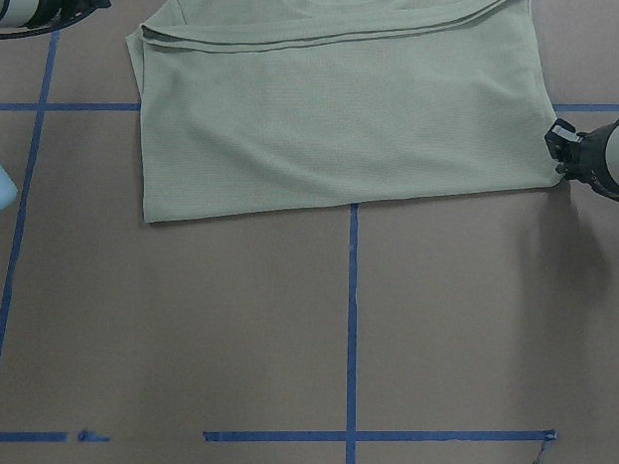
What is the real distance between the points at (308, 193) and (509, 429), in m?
0.35
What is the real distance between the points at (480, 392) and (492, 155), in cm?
28.8
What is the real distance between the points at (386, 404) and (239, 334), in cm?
18.5
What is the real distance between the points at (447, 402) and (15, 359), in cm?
48.9
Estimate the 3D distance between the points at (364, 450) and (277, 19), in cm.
55.6
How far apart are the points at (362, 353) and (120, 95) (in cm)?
45.2
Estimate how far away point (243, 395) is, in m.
0.77
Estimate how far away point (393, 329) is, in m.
0.80
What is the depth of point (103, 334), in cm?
79.1
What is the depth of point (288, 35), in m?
0.92
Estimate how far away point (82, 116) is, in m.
0.89
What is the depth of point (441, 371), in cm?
78.7
